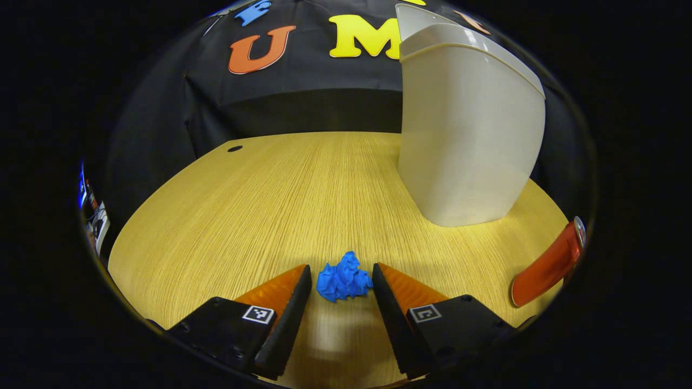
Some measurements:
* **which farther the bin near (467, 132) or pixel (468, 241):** pixel (468, 241)
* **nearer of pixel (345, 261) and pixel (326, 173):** pixel (345, 261)
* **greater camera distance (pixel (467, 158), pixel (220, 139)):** pixel (220, 139)
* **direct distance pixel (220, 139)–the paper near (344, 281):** 0.764 m
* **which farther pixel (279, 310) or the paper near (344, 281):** the paper near (344, 281)
